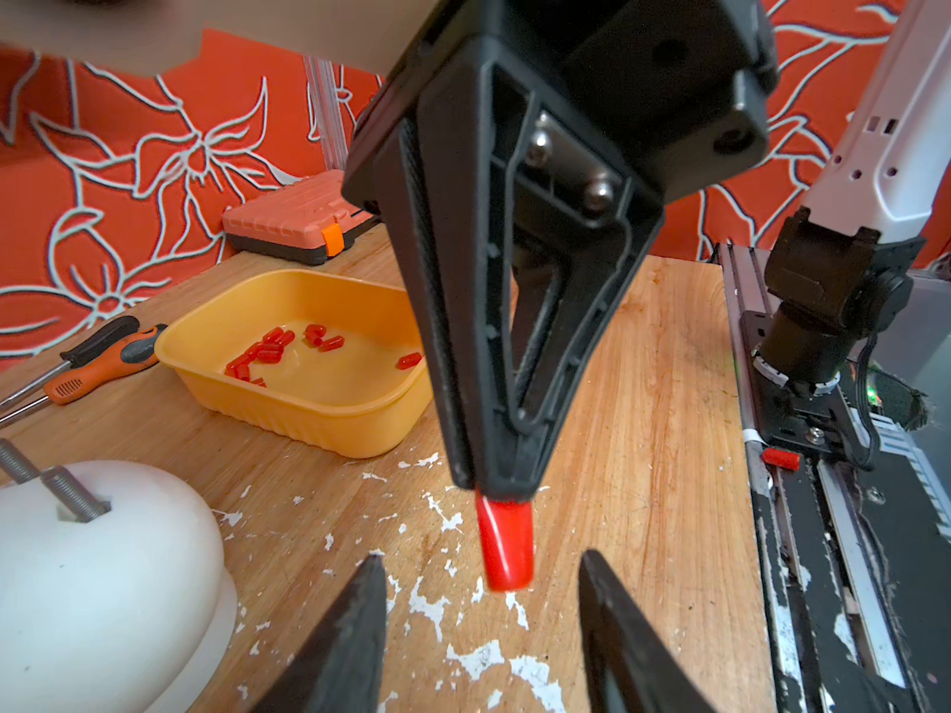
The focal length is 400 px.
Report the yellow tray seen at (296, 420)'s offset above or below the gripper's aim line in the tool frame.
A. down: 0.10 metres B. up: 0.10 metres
A
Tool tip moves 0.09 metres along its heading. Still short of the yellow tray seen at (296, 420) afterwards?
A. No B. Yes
B
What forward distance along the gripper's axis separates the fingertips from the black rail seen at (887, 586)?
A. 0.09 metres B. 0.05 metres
A
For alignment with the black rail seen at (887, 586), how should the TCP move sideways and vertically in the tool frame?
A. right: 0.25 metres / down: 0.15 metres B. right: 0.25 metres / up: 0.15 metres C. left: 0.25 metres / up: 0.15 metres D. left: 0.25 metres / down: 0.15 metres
A
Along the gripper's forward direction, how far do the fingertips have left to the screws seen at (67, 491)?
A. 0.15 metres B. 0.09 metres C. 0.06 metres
C
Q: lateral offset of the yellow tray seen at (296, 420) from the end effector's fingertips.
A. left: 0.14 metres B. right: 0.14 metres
A
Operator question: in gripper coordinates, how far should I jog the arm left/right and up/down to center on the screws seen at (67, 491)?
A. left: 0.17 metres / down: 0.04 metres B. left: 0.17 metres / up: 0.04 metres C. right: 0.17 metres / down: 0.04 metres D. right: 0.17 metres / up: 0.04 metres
A
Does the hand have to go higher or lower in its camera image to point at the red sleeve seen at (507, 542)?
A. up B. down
A
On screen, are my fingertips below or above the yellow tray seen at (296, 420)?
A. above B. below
B
